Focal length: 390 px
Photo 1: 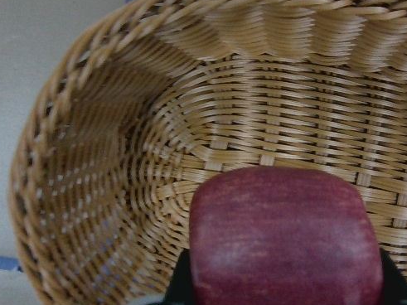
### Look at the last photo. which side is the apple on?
Right

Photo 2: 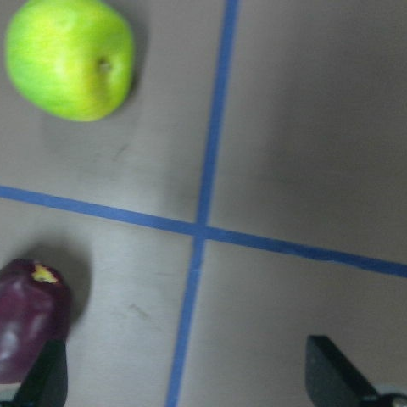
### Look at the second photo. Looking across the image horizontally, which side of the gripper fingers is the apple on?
Left

